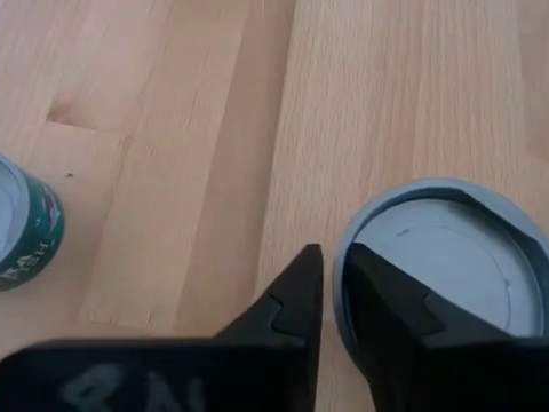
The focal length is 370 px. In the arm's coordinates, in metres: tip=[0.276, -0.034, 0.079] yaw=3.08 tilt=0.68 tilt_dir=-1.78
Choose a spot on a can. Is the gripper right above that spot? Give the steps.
Can: at (0, 223)
Going straight down, the gripper lands at: (302, 292)
Offset right in the image ≈ -0.134 m
Offset up in the image ≈ 0.025 m
Image right, in the arm's axes = (cos(yaw), sin(yaw)) = (cos(3.08), sin(3.08)) = (-0.998, 0.062)
Image up, in the arm's axes = (-sin(yaw), cos(yaw)) = (-0.062, -0.998)
Move = offset right × image right + offset up × image up = -0.134 × (-0.998, 0.062) + 0.025 × (-0.062, -0.998) = (0.132, -0.033) m
New position = tip + move = (0.276, -0.034) + (0.132, -0.033) = (0.408, -0.067) m
Length of the move = √(0.132² + (-0.033)²) = 0.136 m
Lined up (within 0.02 m)? 0.136 ≥ 0.02, so no
